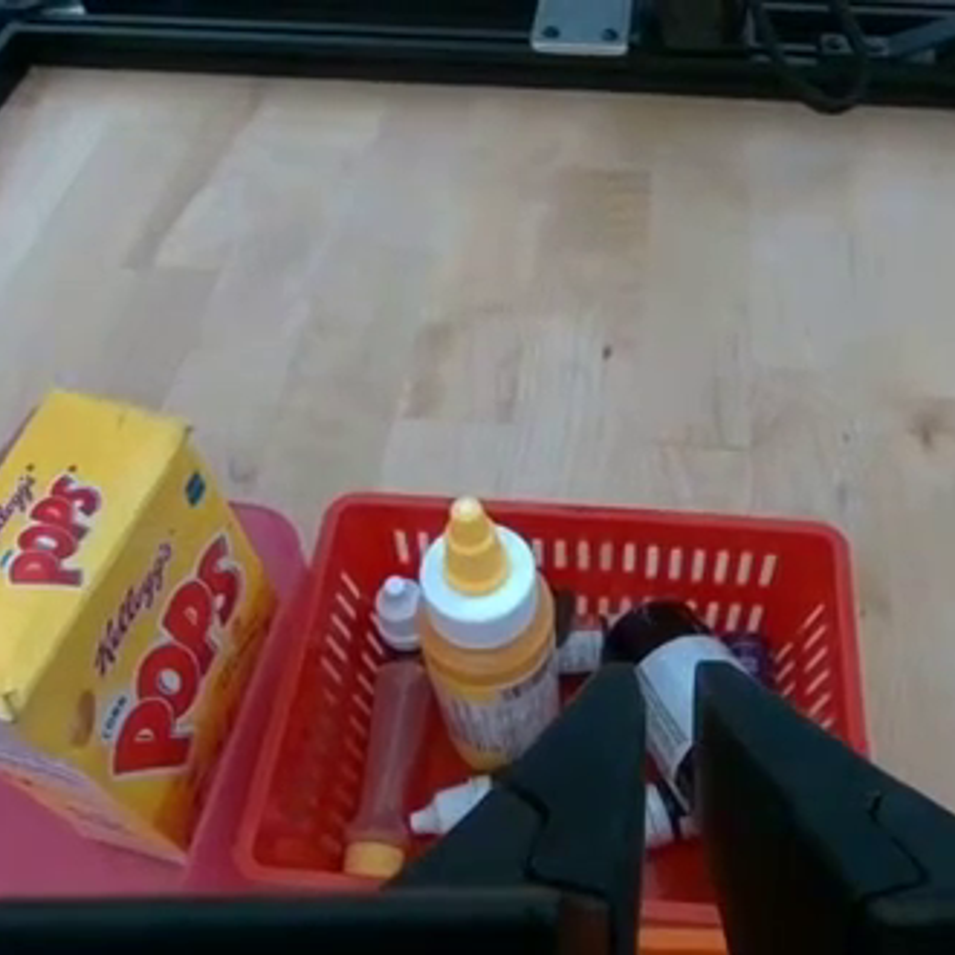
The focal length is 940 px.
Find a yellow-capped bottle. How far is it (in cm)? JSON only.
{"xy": [484, 623], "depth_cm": 21.1}
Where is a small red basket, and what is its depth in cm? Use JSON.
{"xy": [759, 574], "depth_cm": 28.5}
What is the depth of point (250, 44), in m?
0.490
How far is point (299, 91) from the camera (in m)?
0.493
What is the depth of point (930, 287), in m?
0.407
